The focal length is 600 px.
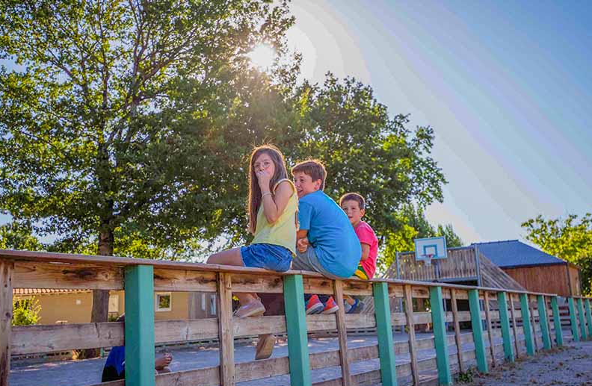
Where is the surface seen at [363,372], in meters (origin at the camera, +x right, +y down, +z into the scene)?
(0.62, 1.66, 5.50)

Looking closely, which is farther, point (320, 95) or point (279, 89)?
point (320, 95)

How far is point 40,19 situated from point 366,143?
13868 mm

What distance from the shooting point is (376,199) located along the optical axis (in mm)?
24999

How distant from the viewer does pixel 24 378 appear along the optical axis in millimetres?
12602

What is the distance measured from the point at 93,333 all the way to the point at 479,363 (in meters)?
6.55

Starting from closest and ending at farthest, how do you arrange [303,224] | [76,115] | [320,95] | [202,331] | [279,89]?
1. [202,331]
2. [303,224]
3. [76,115]
4. [279,89]
5. [320,95]

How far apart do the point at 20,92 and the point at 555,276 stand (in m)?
28.9

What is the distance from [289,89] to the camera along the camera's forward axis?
26.5 m

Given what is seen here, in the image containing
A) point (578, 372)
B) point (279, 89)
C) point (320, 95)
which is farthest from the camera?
point (320, 95)

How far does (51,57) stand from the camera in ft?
70.0

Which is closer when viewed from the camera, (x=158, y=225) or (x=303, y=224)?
(x=303, y=224)

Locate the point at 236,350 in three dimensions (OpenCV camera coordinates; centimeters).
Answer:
(-181, 481, 1820)

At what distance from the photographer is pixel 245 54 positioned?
2482cm

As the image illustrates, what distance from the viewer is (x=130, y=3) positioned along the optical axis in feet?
74.3

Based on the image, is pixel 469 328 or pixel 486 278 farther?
pixel 469 328

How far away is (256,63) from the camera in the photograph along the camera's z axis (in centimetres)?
2508

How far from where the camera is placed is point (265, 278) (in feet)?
14.6

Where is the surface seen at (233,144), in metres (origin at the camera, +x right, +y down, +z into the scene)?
(-2.20, -1.71, 20.96)

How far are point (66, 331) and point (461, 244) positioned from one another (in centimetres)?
6840

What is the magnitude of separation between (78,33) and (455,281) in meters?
19.7

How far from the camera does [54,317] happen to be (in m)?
32.9

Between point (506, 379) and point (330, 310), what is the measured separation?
3733 millimetres
